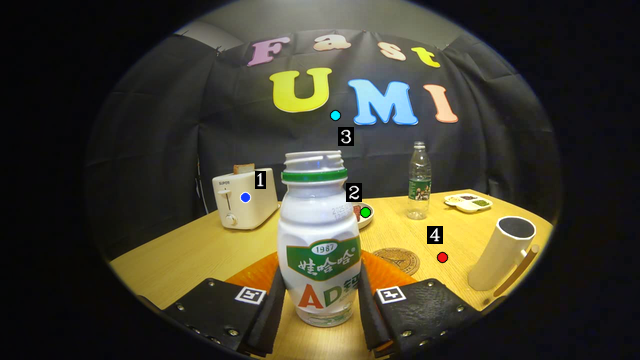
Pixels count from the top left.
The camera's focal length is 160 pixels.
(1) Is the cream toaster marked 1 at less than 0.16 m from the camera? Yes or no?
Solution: no
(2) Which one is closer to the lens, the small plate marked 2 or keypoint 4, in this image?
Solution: keypoint 4
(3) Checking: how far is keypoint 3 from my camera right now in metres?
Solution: 0.671 m
